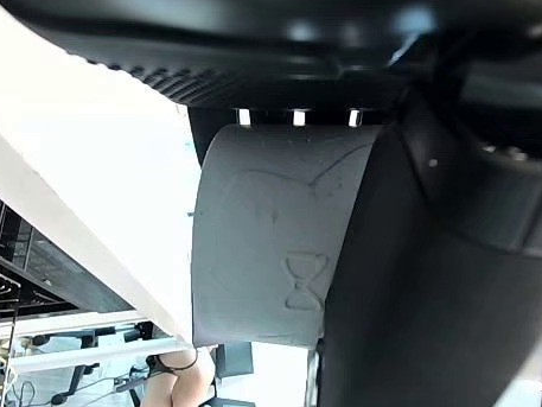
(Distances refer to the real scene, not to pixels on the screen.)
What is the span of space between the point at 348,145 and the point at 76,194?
1.026ft

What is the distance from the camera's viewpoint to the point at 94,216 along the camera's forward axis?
0.37 metres

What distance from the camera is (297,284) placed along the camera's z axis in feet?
0.26

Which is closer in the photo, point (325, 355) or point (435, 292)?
point (435, 292)

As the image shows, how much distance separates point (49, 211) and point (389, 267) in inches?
13.21

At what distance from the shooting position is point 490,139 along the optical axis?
0.04 meters

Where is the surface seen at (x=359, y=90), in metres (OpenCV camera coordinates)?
(0.017, -0.021, 0.066)

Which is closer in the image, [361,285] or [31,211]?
[361,285]

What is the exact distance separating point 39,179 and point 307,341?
271mm

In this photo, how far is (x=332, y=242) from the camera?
7.6 centimetres

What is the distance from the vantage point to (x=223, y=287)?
3.30 inches

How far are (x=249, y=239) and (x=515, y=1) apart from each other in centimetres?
6.1

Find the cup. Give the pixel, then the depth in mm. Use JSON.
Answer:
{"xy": [265, 258], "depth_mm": 79}

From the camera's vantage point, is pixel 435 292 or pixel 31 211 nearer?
pixel 435 292

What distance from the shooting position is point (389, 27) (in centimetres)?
4.5

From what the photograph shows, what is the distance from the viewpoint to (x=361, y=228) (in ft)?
0.20

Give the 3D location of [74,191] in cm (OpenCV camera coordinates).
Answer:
(-16.8, -1.0, 32.5)

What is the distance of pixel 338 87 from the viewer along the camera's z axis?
66mm
